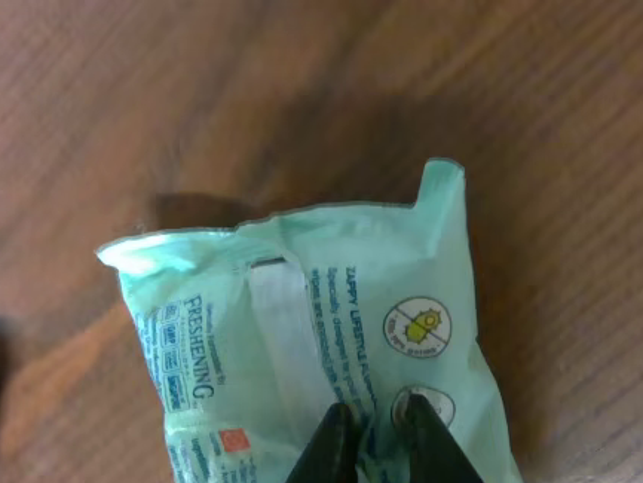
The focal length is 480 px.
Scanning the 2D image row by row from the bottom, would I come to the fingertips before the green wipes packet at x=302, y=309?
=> yes
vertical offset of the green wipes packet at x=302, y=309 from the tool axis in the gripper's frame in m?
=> 0.023 meters up
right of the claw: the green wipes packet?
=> no
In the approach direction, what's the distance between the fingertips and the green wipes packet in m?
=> 0.012 meters
